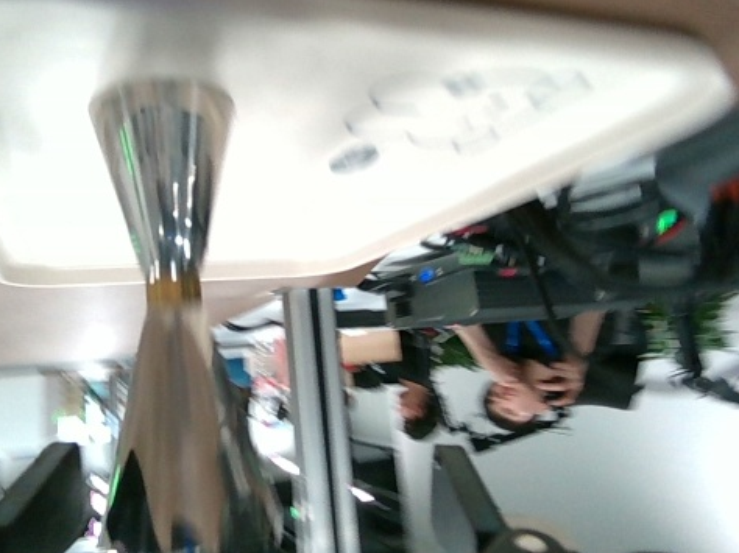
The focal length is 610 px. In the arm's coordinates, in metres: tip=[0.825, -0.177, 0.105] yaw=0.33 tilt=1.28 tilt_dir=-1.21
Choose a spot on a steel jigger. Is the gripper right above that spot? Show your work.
Steel jigger: at (167, 231)
Going straight down, the gripper lands at: (225, 164)
Offset right in the picture ≈ -0.015 m
Offset up in the picture ≈ 0.017 m (measured parallel to the ground, though from here the point appears below the landing spot)
Picture right, in the arm's axes = (cos(yaw), sin(yaw)) = (cos(0.33), sin(0.33)) = (0.946, 0.324)
Picture up, in the arm's axes = (-sin(yaw), cos(yaw)) = (-0.324, 0.946)
Move = offset right * picture right + offset up * picture up = -0.015 * (0.946, 0.324) + 0.017 * (-0.324, 0.946) = (-0.020, 0.011) m
New position = tip + move = (0.825, -0.177) + (-0.020, 0.011) = (0.805, -0.166) m
Distance to move = sqrt((-0.020)^2 + 0.011^2) = 0.023 m
Lined up (within 0.02 m)? 0.023 >= 0.02, so no
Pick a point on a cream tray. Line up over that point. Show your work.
Cream tray: at (446, 45)
Going straight down, the gripper lands at: (225, 164)
Offset right in the picture ≈ 0.060 m
Offset up in the picture ≈ 0.037 m
Picture right, in the arm's axes = (cos(yaw), sin(yaw)) = (cos(0.33), sin(0.33)) = (0.946, 0.324)
Picture up, in the arm's axes = (-sin(yaw), cos(yaw)) = (-0.324, 0.946)
Move = offset right * picture right + offset up * picture up = 0.060 * (0.946, 0.324) + 0.037 * (-0.324, 0.946) = (0.045, 0.054) m
New position = tip + move = (0.825, -0.177) + (0.045, 0.054) = (0.870, -0.123) m
Distance to move = sqrt(0.045^2 + 0.054^2) = 0.070 m
Already lined up (within 0.02 m)? 0.070 >= 0.02, so no
